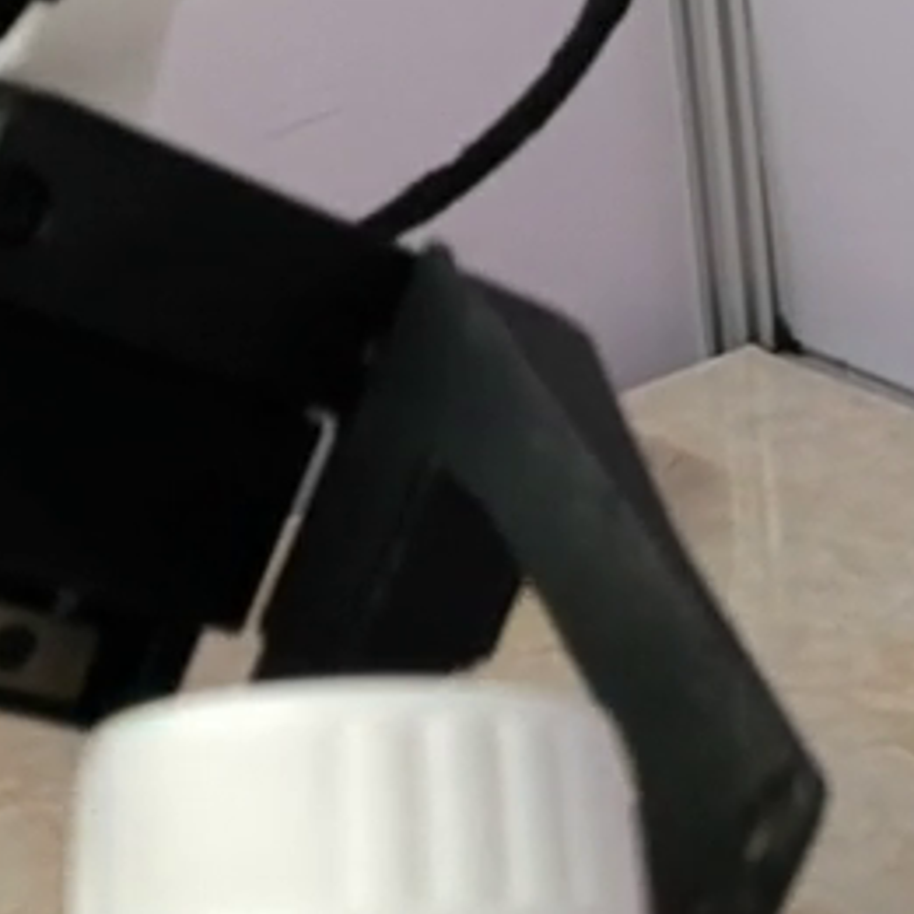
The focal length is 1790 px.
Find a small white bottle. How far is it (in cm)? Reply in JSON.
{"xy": [362, 898], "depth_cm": 7.6}
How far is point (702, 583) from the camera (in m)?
0.144
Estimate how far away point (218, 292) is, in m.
0.176
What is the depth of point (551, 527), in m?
0.156
